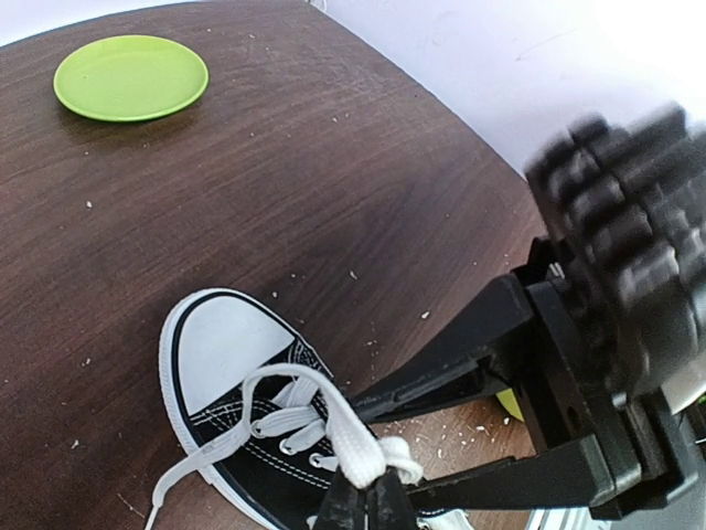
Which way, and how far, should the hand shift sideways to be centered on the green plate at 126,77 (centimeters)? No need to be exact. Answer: 23 cm left.
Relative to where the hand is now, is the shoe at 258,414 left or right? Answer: Left.
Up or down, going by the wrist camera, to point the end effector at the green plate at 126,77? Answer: Up.
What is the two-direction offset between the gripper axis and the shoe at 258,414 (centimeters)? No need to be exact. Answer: 5 cm left / 4 cm down.
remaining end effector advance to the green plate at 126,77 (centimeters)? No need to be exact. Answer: 26 cm.
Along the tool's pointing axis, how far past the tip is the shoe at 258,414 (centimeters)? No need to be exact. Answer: 6 cm.
